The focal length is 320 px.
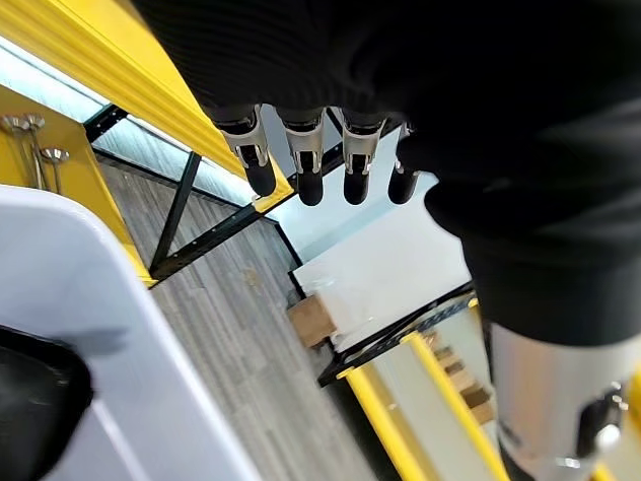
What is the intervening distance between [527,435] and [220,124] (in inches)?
6.18

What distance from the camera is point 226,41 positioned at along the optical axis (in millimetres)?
77

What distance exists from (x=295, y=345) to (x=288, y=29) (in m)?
1.364

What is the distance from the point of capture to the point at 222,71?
8.6 centimetres

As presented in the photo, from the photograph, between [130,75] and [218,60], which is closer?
[218,60]

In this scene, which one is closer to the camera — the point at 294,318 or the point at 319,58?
the point at 319,58

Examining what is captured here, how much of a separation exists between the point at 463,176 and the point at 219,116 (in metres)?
0.086

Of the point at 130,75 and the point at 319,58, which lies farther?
the point at 130,75

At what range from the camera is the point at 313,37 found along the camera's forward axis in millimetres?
66

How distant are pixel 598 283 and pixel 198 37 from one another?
0.103 m

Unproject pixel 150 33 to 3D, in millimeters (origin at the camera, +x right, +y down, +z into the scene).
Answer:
(-189, -230, 374)

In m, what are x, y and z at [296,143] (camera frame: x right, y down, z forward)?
(-0.012, -0.048, 0.163)

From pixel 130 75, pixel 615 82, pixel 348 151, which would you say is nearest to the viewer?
pixel 615 82

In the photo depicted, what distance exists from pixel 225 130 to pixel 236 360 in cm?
99.4

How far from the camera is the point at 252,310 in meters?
1.212

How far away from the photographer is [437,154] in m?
0.066

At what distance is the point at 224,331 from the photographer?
40.40 inches

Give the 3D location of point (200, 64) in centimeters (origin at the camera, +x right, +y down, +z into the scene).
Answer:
(-3.1, -4.6, 8.7)

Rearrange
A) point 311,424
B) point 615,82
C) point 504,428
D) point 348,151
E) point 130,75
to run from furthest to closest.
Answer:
point 311,424 > point 130,75 > point 348,151 > point 504,428 > point 615,82

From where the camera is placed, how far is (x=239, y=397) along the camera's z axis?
930mm

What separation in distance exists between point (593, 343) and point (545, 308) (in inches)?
0.58

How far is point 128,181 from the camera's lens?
1.046m

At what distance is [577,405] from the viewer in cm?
8.3
